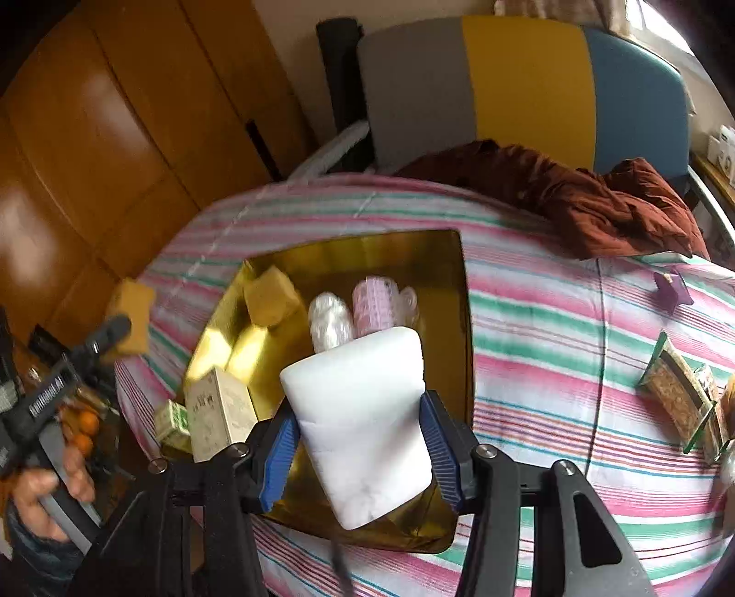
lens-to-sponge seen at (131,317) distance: 7 in.
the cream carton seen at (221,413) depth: 8 in.
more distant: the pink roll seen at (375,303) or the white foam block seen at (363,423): The pink roll.
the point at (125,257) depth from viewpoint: 26 in.
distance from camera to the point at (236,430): 8 in.
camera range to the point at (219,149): 33 in.
